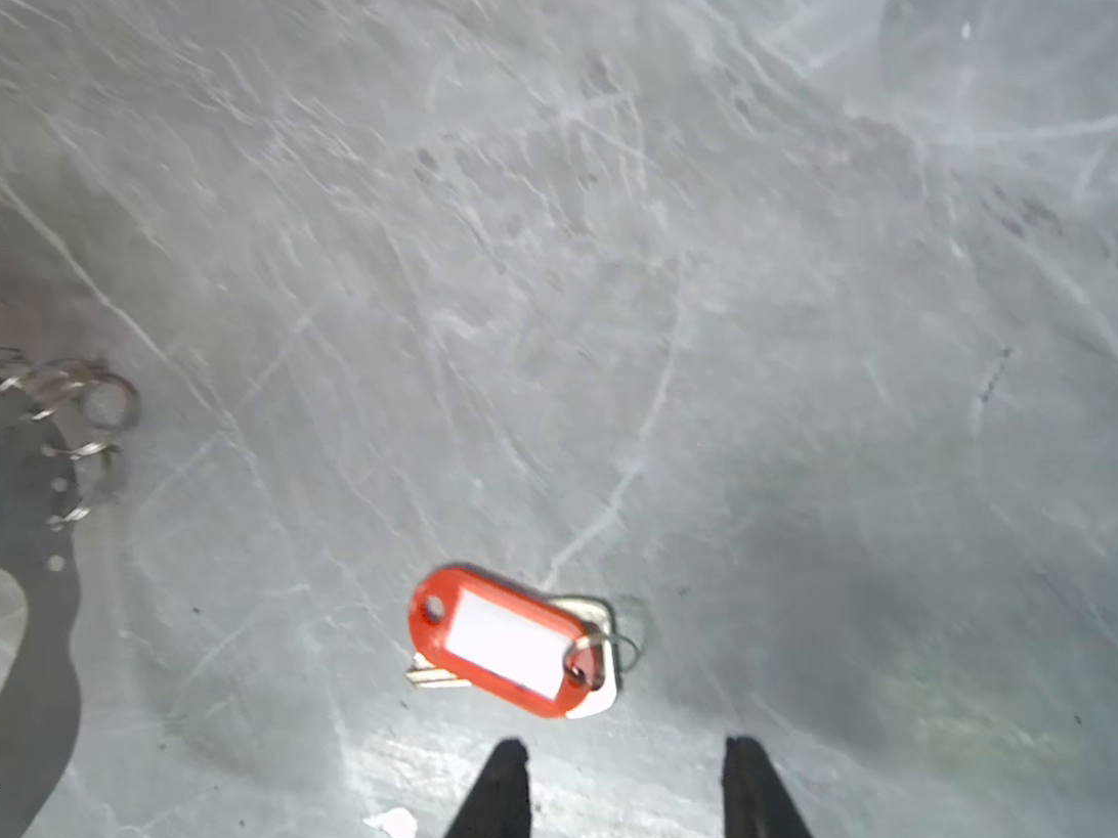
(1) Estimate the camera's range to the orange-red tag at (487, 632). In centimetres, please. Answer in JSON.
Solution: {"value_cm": 16.5}
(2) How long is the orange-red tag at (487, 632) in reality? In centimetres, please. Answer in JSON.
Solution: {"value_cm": 5.0}
